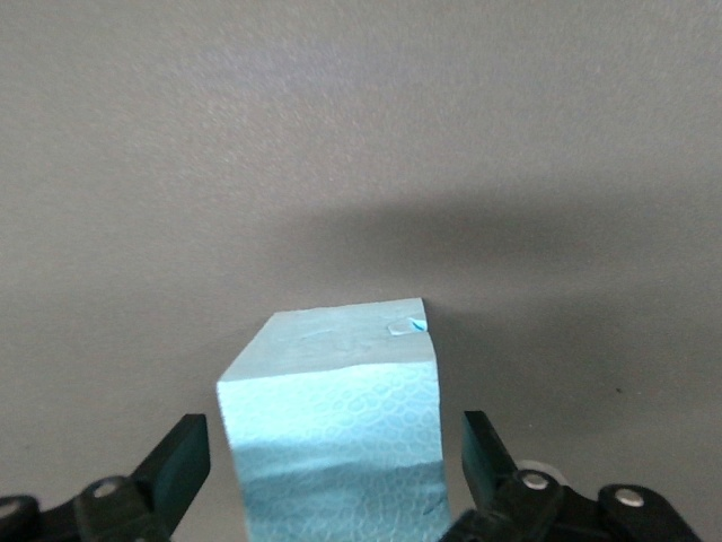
Along the viewing direction, how far away is the surface at 226,507, in centimeters? Reply in plain English.

Maybe 18.7 cm.

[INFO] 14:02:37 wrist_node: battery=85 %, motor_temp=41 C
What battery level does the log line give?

85 %

Which is the more faraway one, the surface at 644,427 or the blue block at 334,422? Reply in plain English.

The surface at 644,427 is farther.

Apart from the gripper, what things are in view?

A pale blue block, a grey surface.

Find the depth of the surface at 641,216. I need it in centimeters. Reply in plain English.

15.2 cm.

At what distance from the camera does the surface at 424,60 appear, in centimeters? Reply in plain English.

Maybe 14.5 cm.

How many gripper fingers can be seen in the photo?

There are two gripper fingers.

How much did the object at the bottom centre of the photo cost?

Can't tell from the photo.

